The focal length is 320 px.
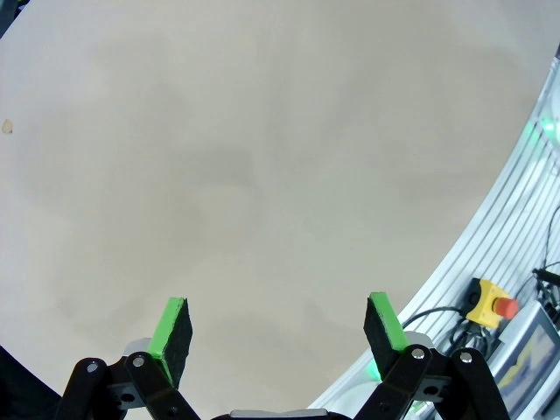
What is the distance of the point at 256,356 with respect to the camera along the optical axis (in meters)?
0.33

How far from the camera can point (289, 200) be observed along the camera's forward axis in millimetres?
314

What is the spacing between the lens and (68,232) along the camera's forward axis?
0.28m

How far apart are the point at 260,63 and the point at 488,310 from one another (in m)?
0.55

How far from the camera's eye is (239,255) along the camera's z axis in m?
0.31

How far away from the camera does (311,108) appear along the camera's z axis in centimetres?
30.4

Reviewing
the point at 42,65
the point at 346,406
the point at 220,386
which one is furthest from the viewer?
the point at 346,406

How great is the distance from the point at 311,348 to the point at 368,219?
0.528 feet

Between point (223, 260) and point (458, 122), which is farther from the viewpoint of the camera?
point (458, 122)

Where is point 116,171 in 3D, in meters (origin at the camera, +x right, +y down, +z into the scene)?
(-0.160, -0.043, 0.282)

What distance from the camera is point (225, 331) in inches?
12.74

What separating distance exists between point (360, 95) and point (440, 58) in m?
0.13

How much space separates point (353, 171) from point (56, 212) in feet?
1.04

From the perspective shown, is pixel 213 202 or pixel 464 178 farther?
pixel 464 178

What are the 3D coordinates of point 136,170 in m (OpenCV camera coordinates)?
(-0.138, -0.044, 0.285)

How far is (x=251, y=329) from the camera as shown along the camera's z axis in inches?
12.92

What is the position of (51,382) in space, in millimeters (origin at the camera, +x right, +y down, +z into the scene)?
(-300, 220, 297)

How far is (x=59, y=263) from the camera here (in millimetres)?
283

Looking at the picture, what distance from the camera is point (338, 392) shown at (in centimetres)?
51.2

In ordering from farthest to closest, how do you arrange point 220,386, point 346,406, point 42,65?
point 346,406 → point 220,386 → point 42,65

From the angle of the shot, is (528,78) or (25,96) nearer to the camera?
(25,96)

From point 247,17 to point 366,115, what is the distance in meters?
0.16

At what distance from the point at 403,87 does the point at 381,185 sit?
115 millimetres
